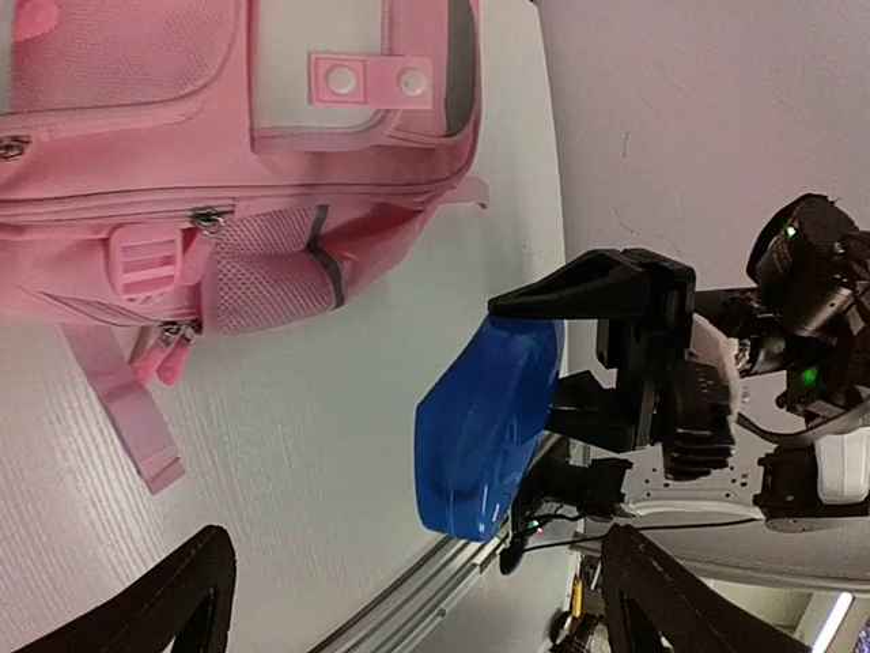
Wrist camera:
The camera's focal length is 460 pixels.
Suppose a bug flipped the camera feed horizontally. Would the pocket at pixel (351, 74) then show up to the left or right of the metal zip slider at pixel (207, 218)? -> left
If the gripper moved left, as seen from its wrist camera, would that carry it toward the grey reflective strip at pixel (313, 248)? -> yes
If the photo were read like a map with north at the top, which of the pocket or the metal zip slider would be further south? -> the metal zip slider
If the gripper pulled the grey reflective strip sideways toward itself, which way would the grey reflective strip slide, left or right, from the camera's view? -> right
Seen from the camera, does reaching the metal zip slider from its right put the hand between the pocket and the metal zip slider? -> yes
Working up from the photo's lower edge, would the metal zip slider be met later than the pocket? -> no
